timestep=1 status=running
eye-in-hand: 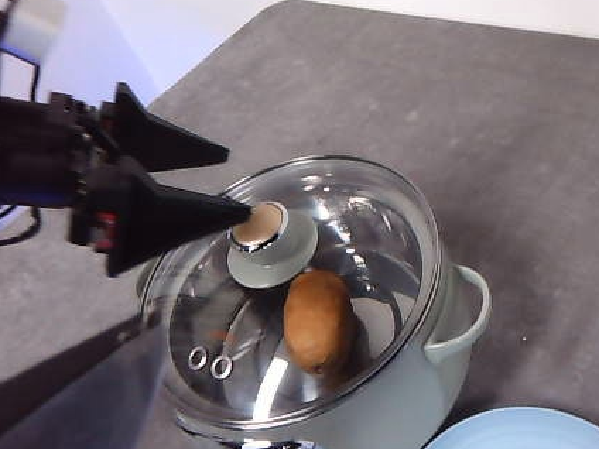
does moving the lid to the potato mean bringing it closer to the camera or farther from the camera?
farther
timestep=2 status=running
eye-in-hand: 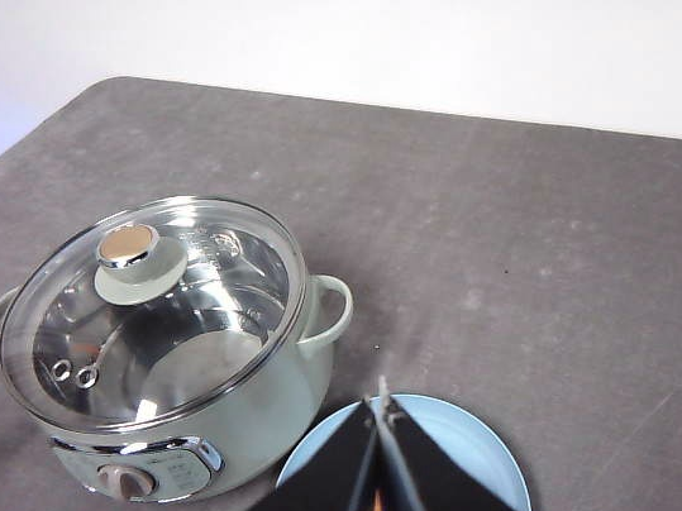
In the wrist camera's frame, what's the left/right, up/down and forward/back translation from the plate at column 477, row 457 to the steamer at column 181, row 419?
21.3 cm left, 5.1 cm up, 9.2 cm back
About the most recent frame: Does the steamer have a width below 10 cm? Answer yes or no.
no
